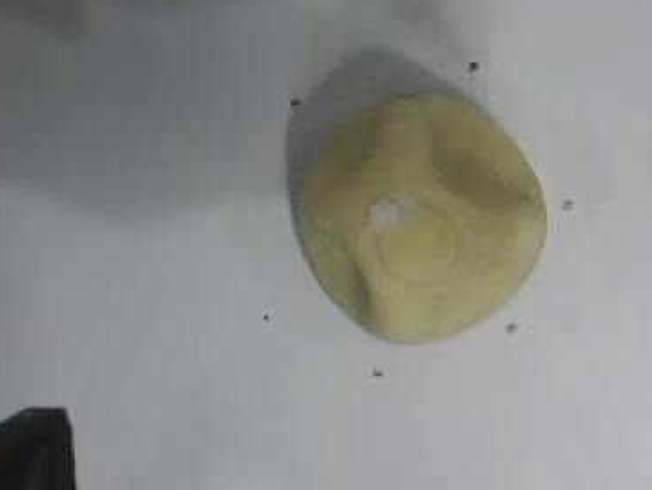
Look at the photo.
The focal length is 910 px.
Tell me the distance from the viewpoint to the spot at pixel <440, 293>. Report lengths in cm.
Around 21.6 cm.

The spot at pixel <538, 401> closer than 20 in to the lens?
Yes.

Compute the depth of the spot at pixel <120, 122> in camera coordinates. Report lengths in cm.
Around 25.1 cm.

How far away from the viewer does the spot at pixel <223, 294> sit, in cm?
Around 25.0 cm.

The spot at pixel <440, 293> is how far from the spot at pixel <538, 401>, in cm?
Around 4.9 cm.

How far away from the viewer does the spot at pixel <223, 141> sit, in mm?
Around 248 mm.

